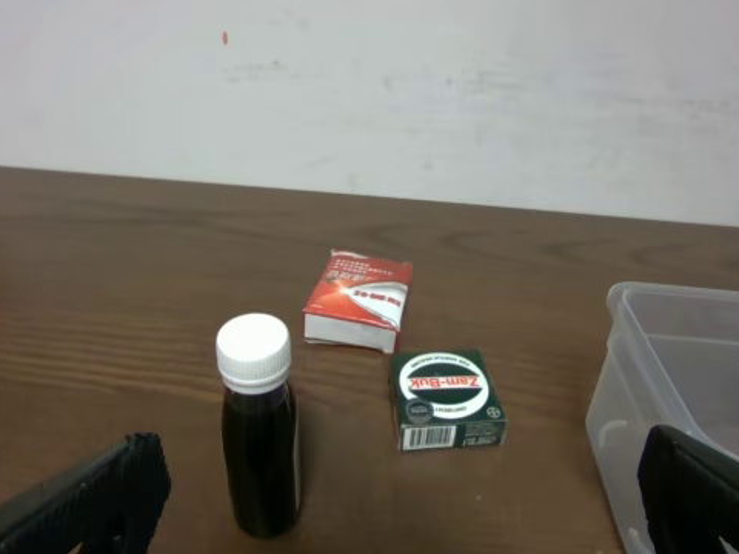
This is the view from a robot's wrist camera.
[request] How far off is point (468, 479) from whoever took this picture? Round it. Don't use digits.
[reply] Twenty-eight centimetres.
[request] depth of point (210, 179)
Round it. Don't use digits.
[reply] Sixty-three centimetres.
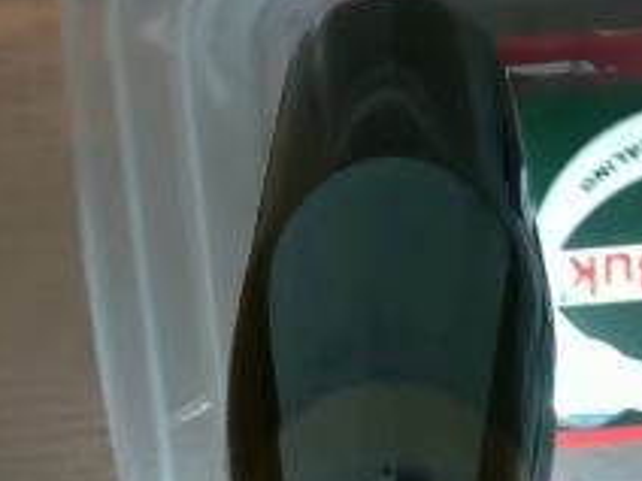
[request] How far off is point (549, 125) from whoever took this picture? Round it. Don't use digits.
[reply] Sixteen centimetres.
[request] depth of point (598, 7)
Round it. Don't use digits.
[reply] Twenty-two centimetres.
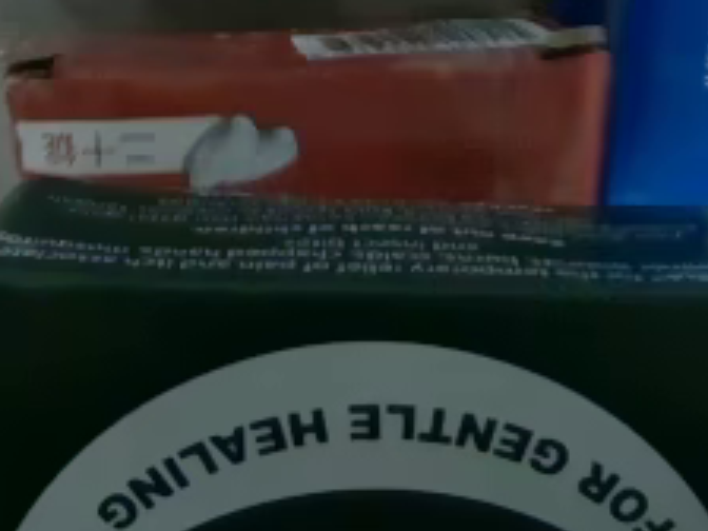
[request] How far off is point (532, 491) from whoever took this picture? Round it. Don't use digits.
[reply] Seven centimetres.
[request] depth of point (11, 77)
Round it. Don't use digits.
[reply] Eleven centimetres.
